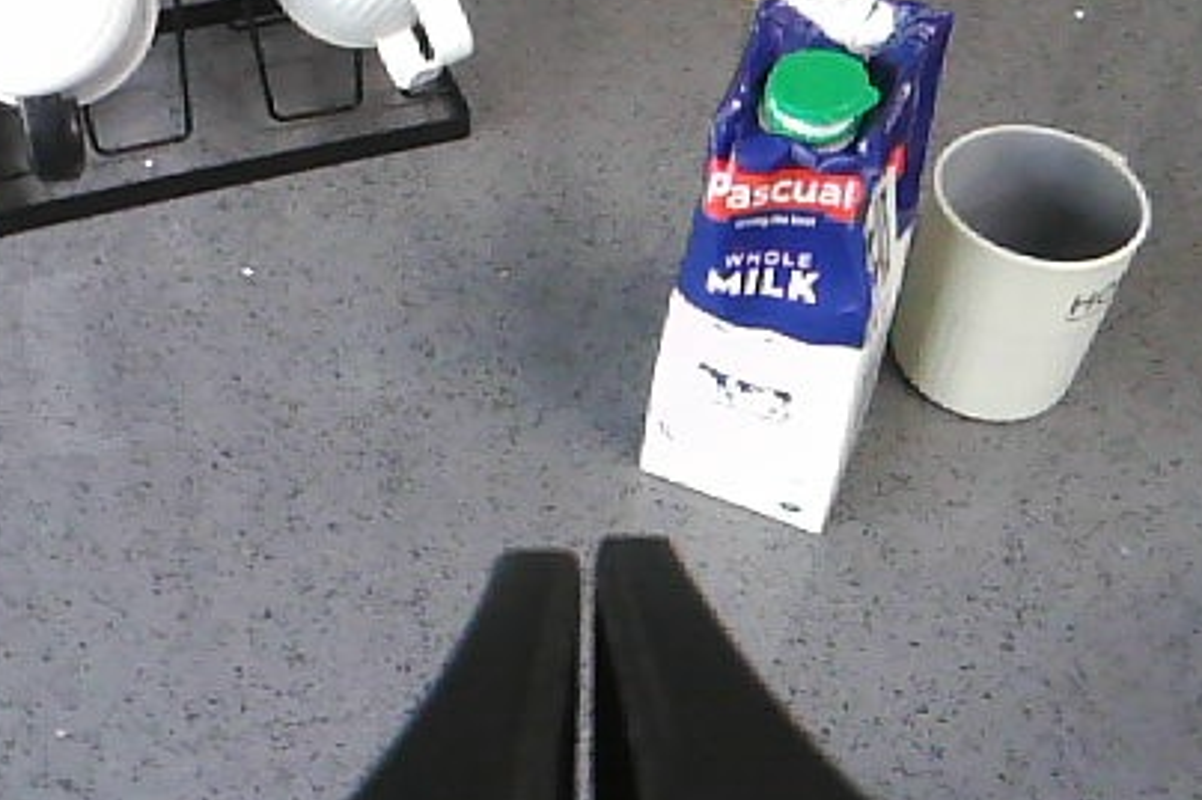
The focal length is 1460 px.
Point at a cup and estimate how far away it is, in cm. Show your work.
Location: (1033, 227)
Edge pixels: (938, 402), (1073, 134)
Size in the image = sqrt((1073 - 938)**2 + (402 - 134)**2) = 300 px
Real size ~ 12.0 cm
Distance = focal length * real size / size in the image = 1460 * 12.0 / 300 = 58.4 cm
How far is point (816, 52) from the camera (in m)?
0.454
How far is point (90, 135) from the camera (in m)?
0.659
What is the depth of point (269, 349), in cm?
60.9
